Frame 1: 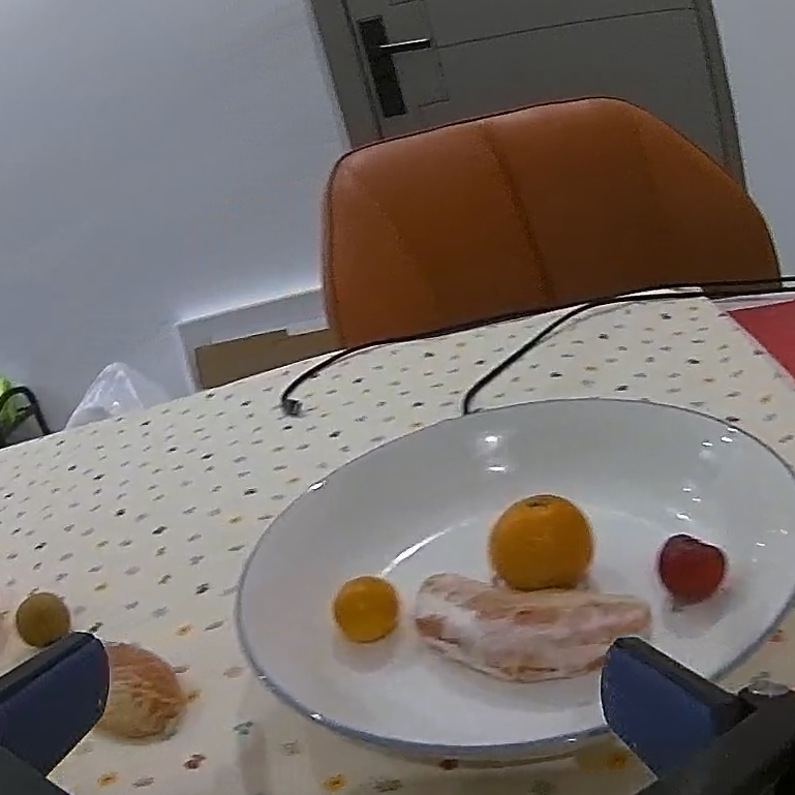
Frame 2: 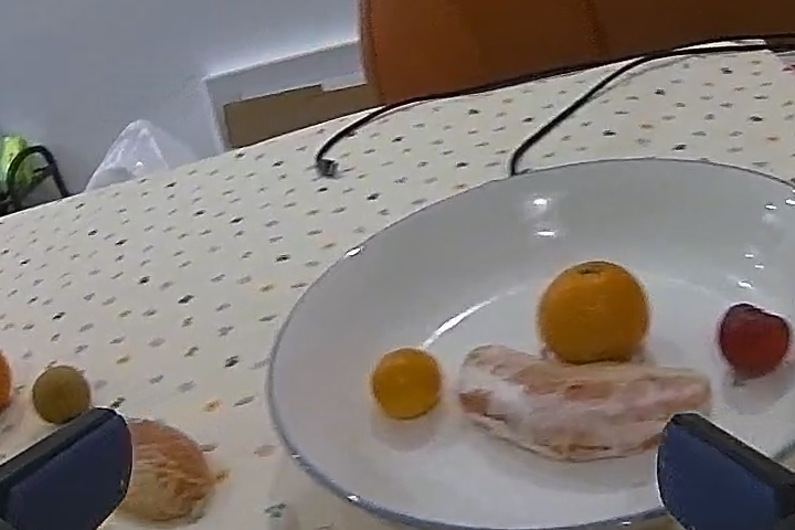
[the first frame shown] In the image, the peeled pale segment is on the right.
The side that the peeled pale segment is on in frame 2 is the right.
